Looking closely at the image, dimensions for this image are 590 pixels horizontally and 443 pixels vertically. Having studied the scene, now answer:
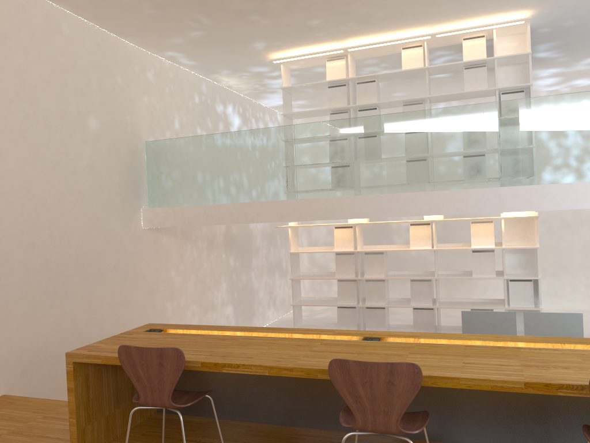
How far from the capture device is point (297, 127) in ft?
17.1

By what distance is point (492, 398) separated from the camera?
275 centimetres

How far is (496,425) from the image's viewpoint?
275 centimetres

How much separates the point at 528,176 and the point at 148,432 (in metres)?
3.65

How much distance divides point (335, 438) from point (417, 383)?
1.14m

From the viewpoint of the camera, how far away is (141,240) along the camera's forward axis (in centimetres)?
574

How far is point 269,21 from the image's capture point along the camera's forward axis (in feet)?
17.2

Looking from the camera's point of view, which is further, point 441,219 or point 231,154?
point 441,219

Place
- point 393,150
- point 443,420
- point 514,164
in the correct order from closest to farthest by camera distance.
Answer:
point 443,420 < point 514,164 < point 393,150

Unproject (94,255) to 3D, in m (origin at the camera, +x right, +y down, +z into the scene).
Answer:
(-1.98, 0.33, 5.03)

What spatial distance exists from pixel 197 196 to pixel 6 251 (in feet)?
6.67

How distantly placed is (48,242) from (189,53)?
9.50ft

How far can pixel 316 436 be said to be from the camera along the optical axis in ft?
9.82

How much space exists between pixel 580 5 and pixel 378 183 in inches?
111

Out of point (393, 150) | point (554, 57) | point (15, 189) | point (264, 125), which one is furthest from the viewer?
point (264, 125)

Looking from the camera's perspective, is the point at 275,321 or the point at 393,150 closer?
the point at 393,150

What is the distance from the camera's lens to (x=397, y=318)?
8.92 meters

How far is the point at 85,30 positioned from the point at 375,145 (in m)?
3.07

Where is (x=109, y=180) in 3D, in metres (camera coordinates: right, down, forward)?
(-1.92, -0.42, 5.28)

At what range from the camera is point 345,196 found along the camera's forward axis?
5055 millimetres

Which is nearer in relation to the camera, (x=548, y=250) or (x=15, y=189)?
(x=15, y=189)

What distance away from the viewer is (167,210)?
564 centimetres

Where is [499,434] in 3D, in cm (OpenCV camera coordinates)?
(110, 114, 274)
